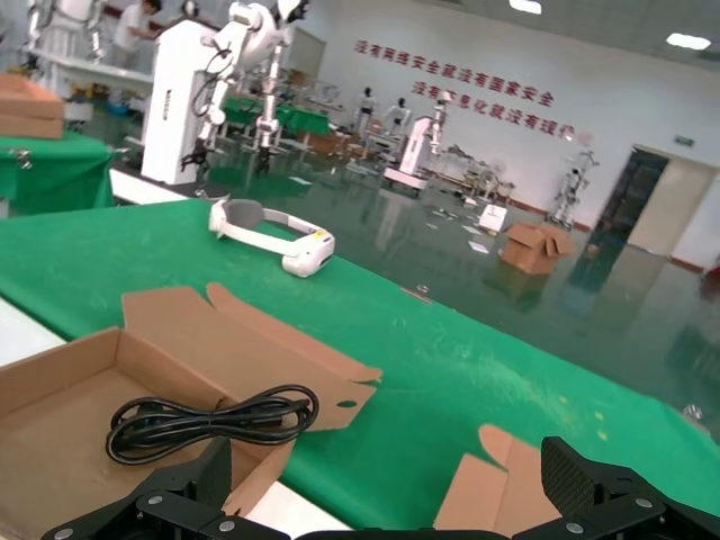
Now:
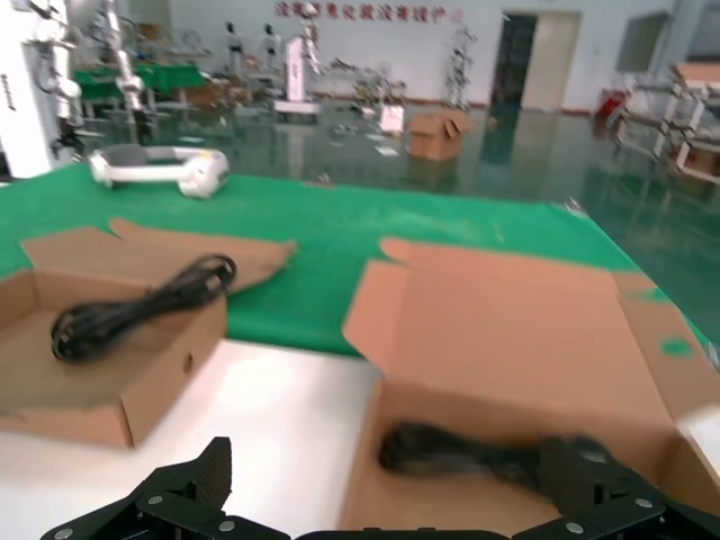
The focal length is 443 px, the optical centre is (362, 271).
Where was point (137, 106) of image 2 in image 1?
[266, 144]
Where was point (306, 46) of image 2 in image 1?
[431, 128]
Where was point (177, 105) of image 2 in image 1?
[298, 144]
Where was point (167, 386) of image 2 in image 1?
out of view
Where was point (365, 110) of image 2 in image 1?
[467, 199]
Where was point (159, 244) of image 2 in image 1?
[245, 326]
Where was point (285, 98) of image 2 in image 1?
[396, 167]
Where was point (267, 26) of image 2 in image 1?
[401, 99]
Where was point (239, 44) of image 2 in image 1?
[370, 108]
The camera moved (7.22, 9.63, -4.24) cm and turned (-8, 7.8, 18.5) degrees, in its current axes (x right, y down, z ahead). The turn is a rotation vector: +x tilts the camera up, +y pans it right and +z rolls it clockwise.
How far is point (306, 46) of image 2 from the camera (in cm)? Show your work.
In image 1: (431, 128)
Lens distortion: small
With the camera's turn undone = (431, 128) rotated by (8, -7.8, -18.5) degrees = (312, 52)
Shift in x = 312 − 306 = 6 px, too small to triangulate
Depth by eye ≈ 536.7 cm
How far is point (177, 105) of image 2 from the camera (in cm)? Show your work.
In image 1: (298, 144)
Lens distortion: small
With the camera's turn undone = (298, 144) rotated by (8, -7.8, -18.5) degrees = (180, 109)
Shift in y = 109 − 105 = 4 px, too small to triangulate
Depth by eye ≈ 594.8 cm
